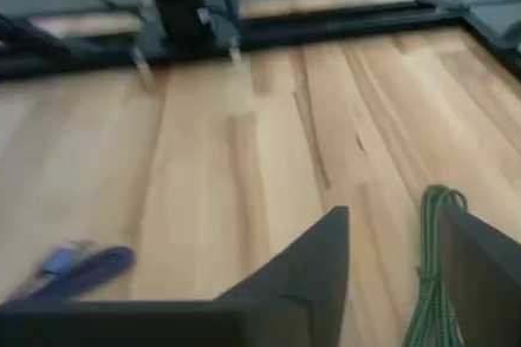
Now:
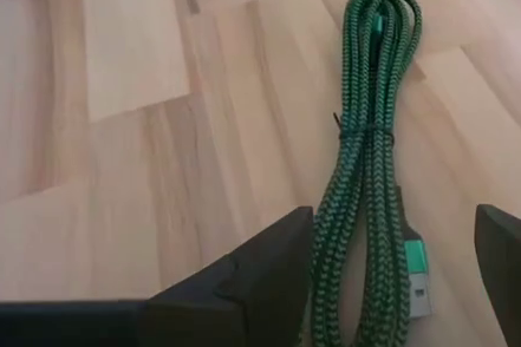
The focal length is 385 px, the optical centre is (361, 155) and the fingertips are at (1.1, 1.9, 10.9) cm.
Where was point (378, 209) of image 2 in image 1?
[443, 328]
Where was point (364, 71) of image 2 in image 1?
[434, 242]
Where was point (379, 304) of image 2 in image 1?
out of view
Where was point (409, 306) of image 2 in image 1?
out of view
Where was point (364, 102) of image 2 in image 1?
[435, 262]
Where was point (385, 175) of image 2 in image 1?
[447, 308]
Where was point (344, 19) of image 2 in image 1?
[421, 204]
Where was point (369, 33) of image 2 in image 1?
[437, 216]
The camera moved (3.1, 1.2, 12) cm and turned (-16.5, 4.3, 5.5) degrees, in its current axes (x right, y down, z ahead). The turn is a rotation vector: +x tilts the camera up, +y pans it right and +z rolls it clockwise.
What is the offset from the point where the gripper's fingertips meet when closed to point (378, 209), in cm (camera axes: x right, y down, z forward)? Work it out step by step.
Same point in image 1: (443, 328)
Lens distortion: small
Without the rotation = (443, 328) rotated by (16.5, -4.3, -5.5) degrees = (418, 199)
Shift in x = 418 − 378 = 40 px
Pixels from centre = 418 − 361 = 57 px
Depth = (focal length × move right − pixels from centre × move ahead) ÷ shift = (385 × 3.1 − 57 × 12) ÷ 40 = (1193.5 − 684) ÷ 40 = 509.5 ÷ 40 = 12.7 cm
Right of the camera = (x − centre x) × depth ÷ focal length = (378 − 361) × 12.7 ÷ 385 = 0.6 cm
Down from the camera = (y − centre y) × depth ÷ focal length = (209 − 155) × 12.7 ÷ 385 = 1.8 cm
Offset = (right, down, depth) − fingertips = (0.6, 1.8, 12.7) − (1.1, 1.9, 10.9) = (-0.5, -0.1, 1.8) cm
Is that point where the fingertips would close? no
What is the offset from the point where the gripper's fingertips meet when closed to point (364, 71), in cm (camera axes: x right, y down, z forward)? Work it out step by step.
Same point in image 1: (434, 242)
Lens distortion: small
Without the rotation = (434, 242) rotated by (16.5, -4.3, -5.5) degrees = (406, 124)
Shift in y = 124 − 71 = 53 px
Pixels from centre = 124 − 155 = -31 px
Depth = (focal length × move down − pixels from centre × move ahead) ÷ shift = (385 × 1.2 − (-31) × 12) ÷ 53 = (462 − (-372)) ÷ 53 = 834 ÷ 53 = 15.7 cm
Right of the camera = (x − centre x) × depth ÷ focal length = (364 − 361) × 15.7 ÷ 385 = 0.1 cm
Down from the camera = (y − centre y) × depth ÷ focal length = (71 − 155) × 15.7 ÷ 385 = -3.4 cm
Offset = (right, down, depth) − fingertips = (0.1, -3.4, 15.7) − (1.1, 1.9, 10.9) = (-1.0, -5.3, 4.8) cm
Is that point where the fingertips would close? no
